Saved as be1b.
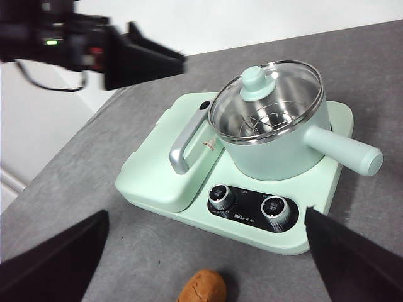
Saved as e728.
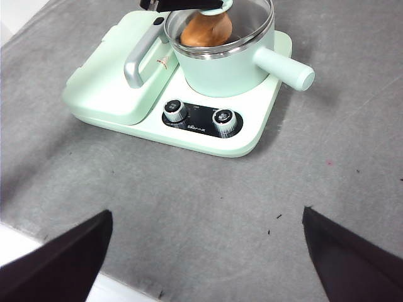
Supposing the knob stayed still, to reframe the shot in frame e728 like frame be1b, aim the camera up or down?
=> up
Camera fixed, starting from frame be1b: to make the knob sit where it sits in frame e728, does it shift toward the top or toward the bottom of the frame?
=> toward the top
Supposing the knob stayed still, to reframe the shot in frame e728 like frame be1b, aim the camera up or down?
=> up
